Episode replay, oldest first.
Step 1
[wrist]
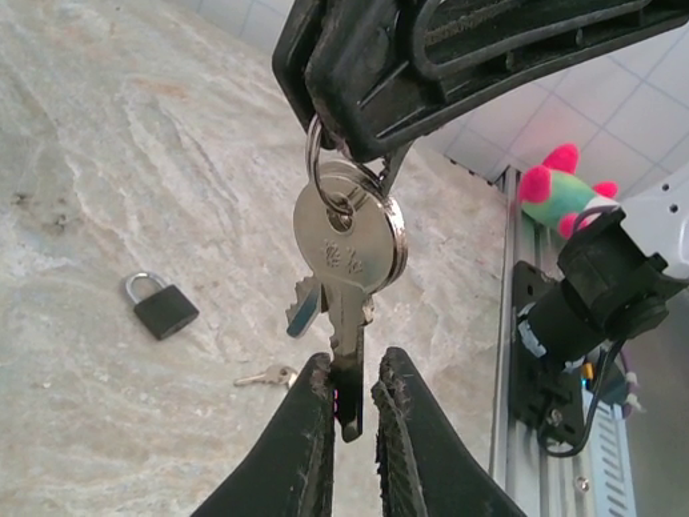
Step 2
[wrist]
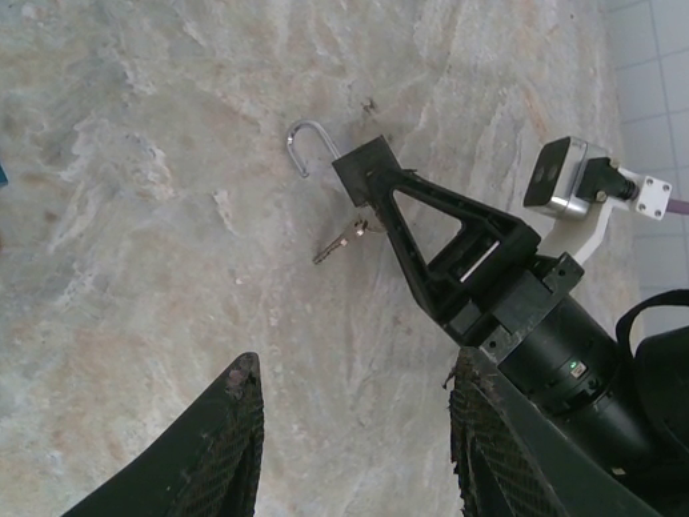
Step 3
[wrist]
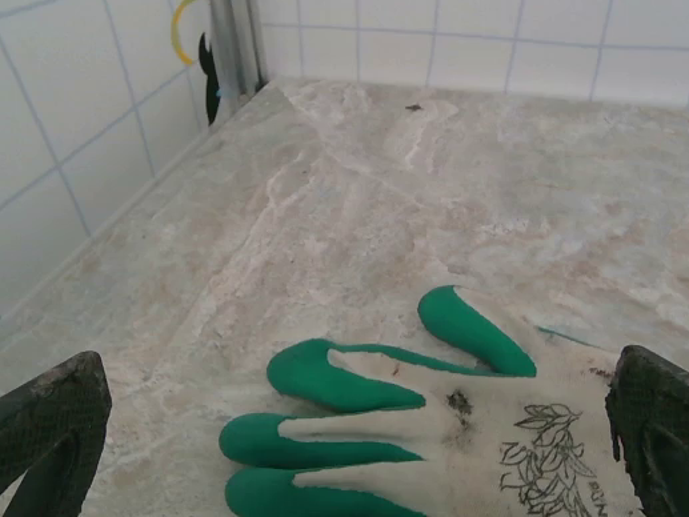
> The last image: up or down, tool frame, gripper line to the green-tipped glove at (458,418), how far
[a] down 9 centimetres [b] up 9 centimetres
[a] down 9 centimetres
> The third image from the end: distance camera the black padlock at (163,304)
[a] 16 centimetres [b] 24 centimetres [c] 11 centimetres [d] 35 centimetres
[d] 35 centimetres
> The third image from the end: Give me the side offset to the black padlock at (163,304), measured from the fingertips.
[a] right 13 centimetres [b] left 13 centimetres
[b] left 13 centimetres
